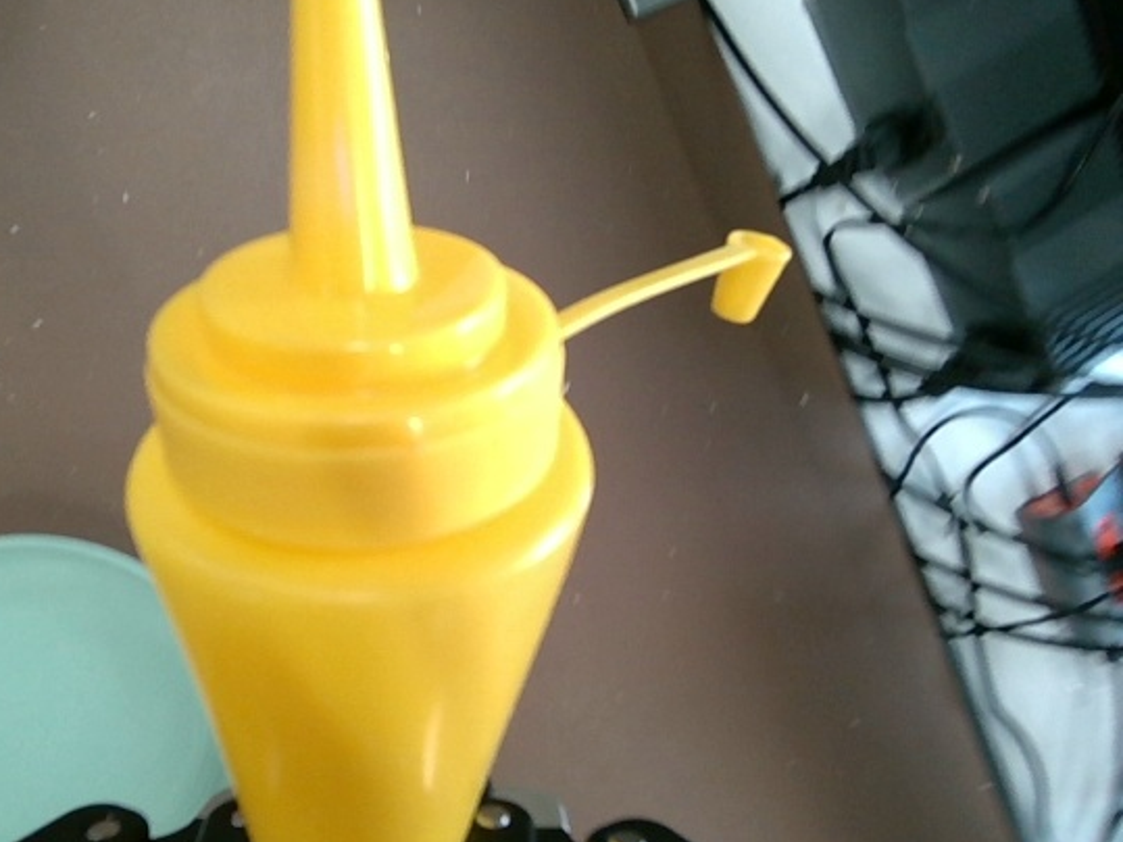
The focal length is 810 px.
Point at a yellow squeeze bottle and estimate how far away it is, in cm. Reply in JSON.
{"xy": [361, 476], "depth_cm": 6.4}
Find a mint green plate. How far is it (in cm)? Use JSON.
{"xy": [5, 688], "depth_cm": 38.4}
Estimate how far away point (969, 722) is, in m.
0.501
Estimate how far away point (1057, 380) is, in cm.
43.4
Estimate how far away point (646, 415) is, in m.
0.436
